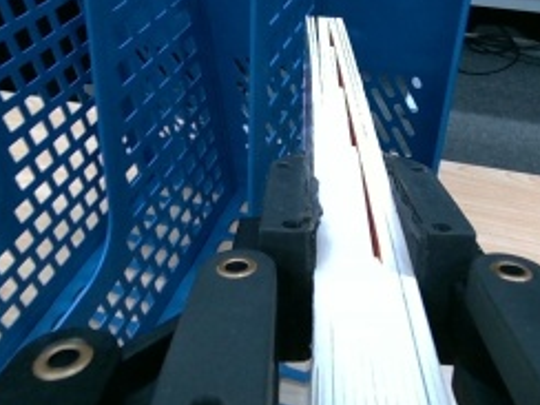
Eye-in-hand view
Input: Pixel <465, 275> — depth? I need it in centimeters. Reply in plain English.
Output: Pixel <465, 275> lies at roughly 7.9 cm from the camera.
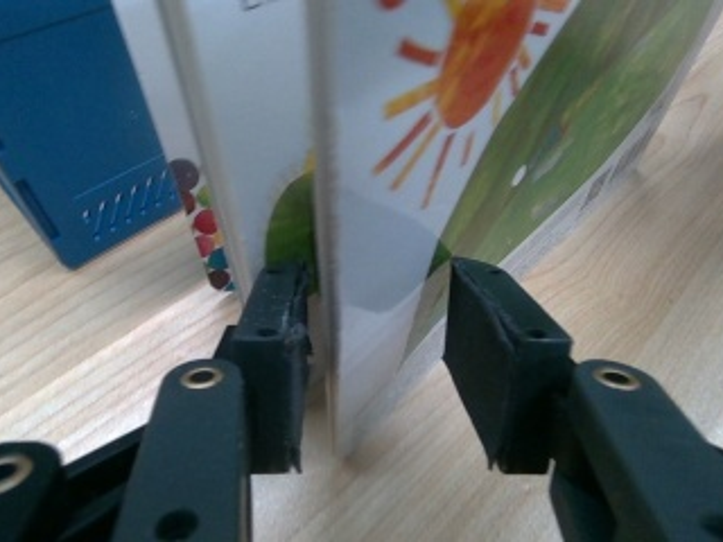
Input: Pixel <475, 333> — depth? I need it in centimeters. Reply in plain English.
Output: Pixel <475, 333> lies at roughly 8.5 cm from the camera.
